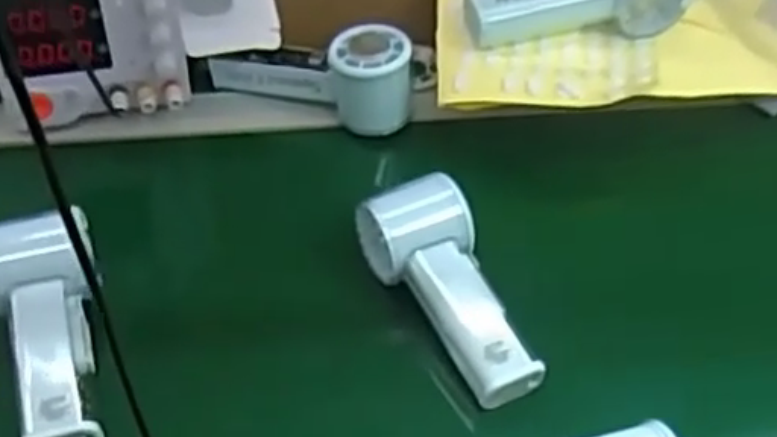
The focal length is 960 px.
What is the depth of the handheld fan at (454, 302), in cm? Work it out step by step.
Opposite edges: (395, 187), (500, 406)
Physical size ≈ 14.4 cm
Size in pixels = √((500 - 395)² + (406 - 187)²) = 243 px
Distance = focal length · physical size / size in pixels = 960 · 14.4 / 243 = 56.9 cm
